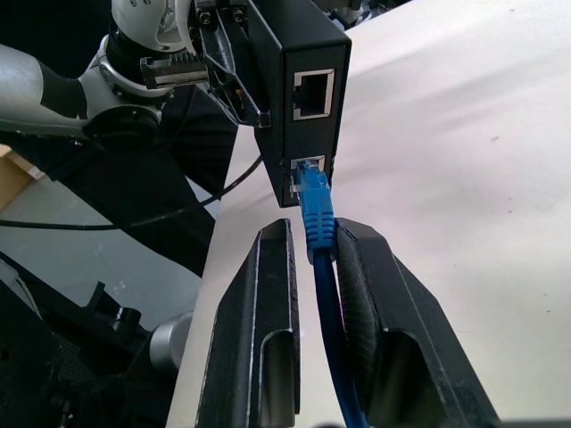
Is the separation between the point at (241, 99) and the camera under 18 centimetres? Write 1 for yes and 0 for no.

1

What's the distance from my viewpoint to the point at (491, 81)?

27.4 centimetres

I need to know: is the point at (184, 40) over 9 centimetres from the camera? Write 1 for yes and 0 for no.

1

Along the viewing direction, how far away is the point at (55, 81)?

27.5 centimetres

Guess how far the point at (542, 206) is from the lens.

18.5 centimetres

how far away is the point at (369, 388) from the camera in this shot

6.5 centimetres

